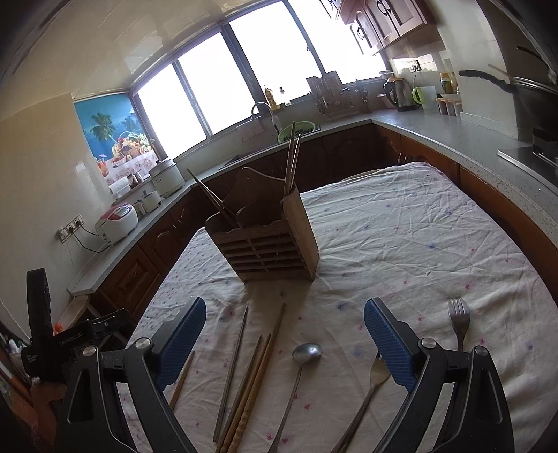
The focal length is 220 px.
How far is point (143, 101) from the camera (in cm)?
178.6
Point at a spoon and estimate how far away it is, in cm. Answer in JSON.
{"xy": [307, 351], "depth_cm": 23.3}
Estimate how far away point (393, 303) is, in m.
0.240
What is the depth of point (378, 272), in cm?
29.1
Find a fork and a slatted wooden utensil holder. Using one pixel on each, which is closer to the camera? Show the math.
Fork: at (458, 310), depth ≈ 17.8 cm
Slatted wooden utensil holder: at (274, 244), depth ≈ 31.3 cm
Comparison: 17.8 < 31.3
Closer: fork
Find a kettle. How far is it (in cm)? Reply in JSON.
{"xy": [398, 90], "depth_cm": 101.2}
